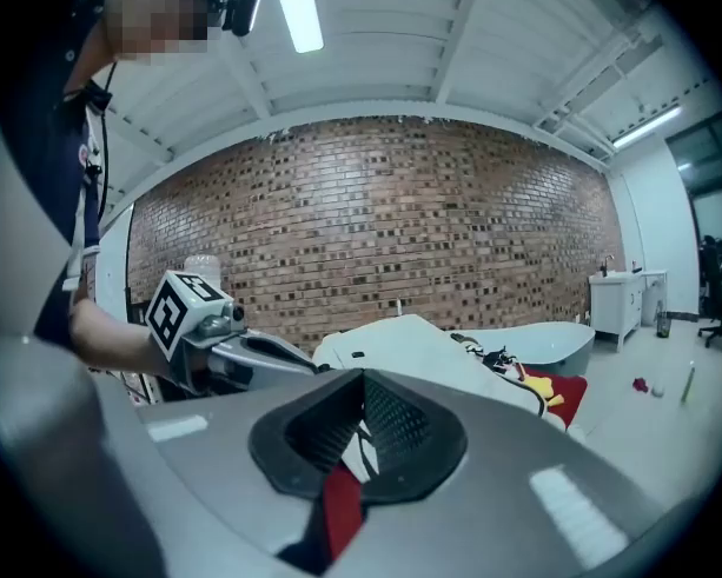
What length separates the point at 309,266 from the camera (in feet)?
3.895

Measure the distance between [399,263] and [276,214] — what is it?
0.966 meters

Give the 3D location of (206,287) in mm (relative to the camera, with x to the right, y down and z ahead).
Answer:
(-184, 0, 174)

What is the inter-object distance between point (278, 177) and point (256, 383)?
1516 millimetres

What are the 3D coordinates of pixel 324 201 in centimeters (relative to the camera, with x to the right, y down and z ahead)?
(-26.2, -62.0, 117.5)

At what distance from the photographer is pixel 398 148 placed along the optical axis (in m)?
1.159

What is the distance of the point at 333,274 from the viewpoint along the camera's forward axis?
118.6 cm

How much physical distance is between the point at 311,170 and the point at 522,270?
74.29 inches

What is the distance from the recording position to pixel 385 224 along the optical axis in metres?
1.173

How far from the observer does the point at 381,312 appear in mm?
1191

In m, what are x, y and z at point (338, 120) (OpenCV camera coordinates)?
(-0.198, -1.435, 1.158)

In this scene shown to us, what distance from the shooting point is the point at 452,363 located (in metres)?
0.340

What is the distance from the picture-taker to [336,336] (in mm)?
462

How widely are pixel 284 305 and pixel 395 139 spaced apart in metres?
1.555

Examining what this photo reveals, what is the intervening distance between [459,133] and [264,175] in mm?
1745

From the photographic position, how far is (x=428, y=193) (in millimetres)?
1165

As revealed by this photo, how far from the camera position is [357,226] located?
117.6 centimetres

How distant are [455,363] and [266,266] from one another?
126.8 centimetres
